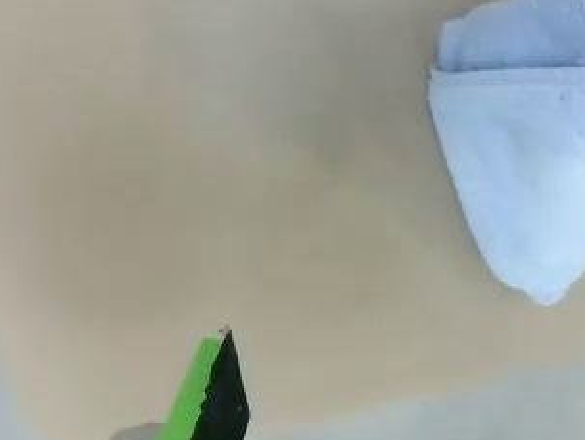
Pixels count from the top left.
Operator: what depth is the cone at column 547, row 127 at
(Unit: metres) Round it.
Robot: 0.31 m.
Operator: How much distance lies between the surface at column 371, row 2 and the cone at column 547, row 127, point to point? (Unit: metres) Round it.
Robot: 0.16 m.
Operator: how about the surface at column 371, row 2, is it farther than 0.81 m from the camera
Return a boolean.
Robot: False
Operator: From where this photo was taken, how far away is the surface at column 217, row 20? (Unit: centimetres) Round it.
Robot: 42 cm.
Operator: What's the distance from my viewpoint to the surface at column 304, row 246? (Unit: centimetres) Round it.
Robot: 46 cm.
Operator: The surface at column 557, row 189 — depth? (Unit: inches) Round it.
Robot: 14 in.
